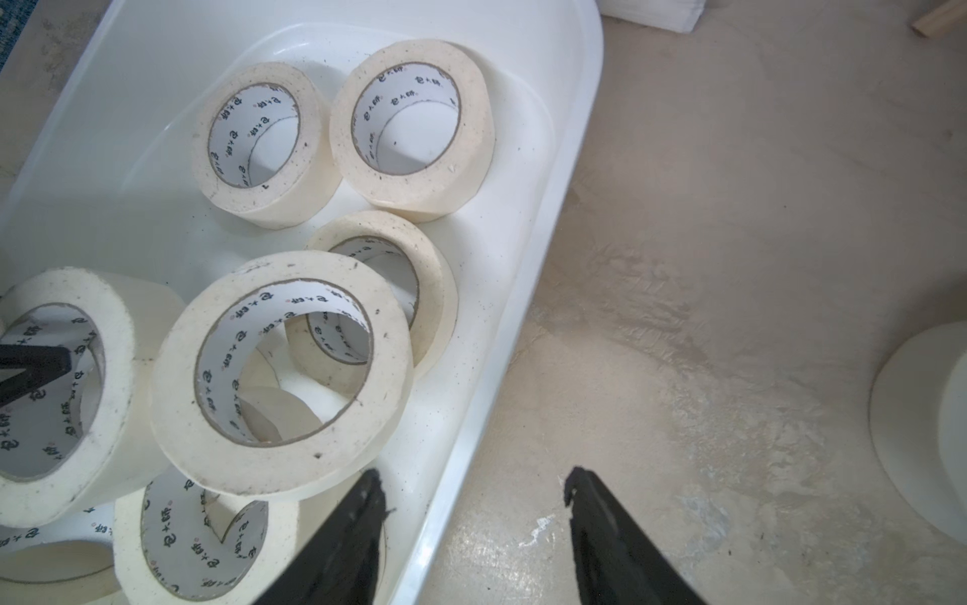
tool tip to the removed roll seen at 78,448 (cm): 19.4
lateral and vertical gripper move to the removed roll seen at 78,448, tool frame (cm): left: 18.4 and down: 3.9
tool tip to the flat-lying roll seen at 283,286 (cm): 15.1
